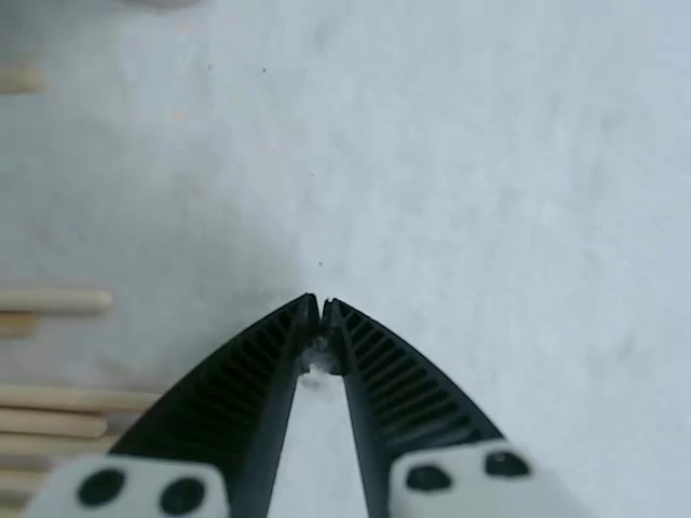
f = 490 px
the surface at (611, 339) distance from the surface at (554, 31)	12.2 cm.
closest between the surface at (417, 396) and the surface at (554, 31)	The surface at (417, 396).
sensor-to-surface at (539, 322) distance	18.5 cm.
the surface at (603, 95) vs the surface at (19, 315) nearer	The surface at (19, 315).
